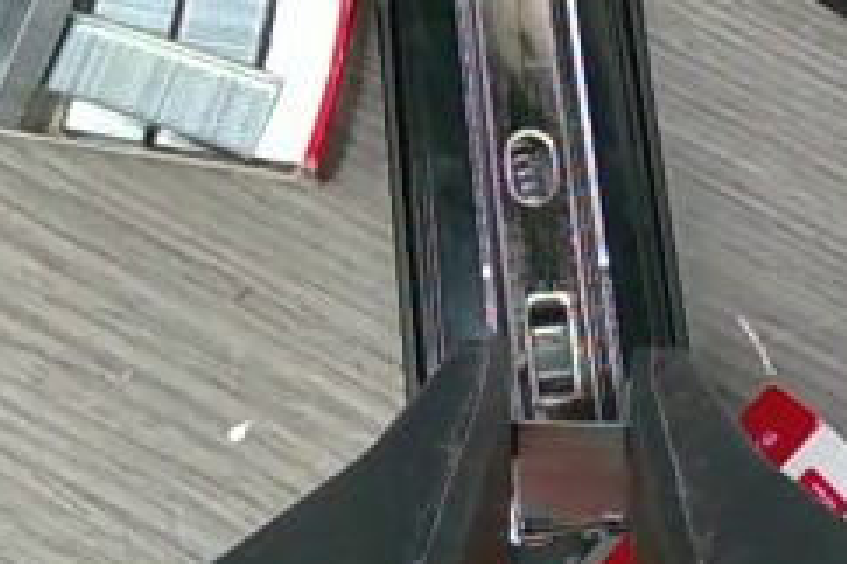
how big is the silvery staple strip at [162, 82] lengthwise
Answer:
33 mm end to end.
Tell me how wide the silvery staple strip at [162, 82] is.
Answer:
Around 12 mm, I'd say.
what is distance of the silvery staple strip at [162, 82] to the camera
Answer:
About 201 mm from the camera.
